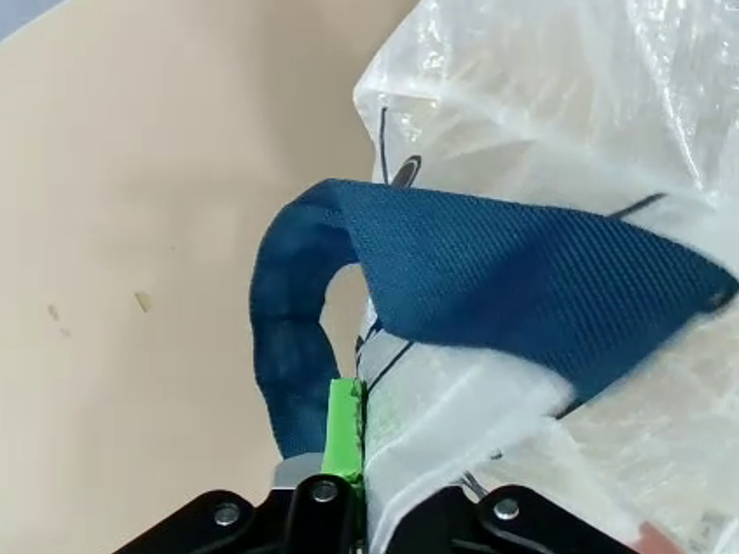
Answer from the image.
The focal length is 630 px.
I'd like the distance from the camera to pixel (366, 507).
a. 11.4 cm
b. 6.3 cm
a
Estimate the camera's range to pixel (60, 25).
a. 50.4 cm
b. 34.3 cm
b
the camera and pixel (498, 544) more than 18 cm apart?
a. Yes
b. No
b
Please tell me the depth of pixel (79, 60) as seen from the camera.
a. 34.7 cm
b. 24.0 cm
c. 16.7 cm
a
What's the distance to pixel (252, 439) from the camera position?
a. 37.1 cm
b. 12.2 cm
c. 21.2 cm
a
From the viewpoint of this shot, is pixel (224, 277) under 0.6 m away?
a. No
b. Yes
b
